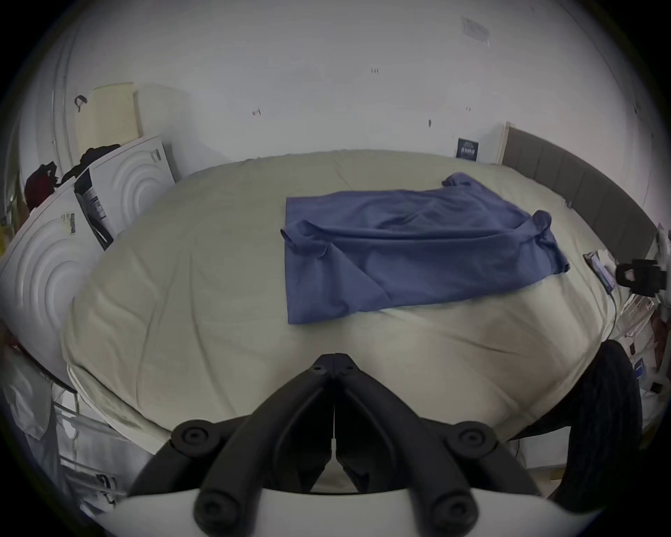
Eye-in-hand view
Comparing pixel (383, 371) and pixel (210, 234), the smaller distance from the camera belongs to pixel (383, 371).
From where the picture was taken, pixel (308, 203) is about 33.2 cm away.
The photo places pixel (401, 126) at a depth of 88.5 cm.
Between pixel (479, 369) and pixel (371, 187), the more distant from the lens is pixel (371, 187).
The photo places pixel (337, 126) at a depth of 91.4 cm.
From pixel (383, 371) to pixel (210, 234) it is 30.5 cm.
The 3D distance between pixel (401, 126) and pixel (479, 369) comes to 118.0 cm.
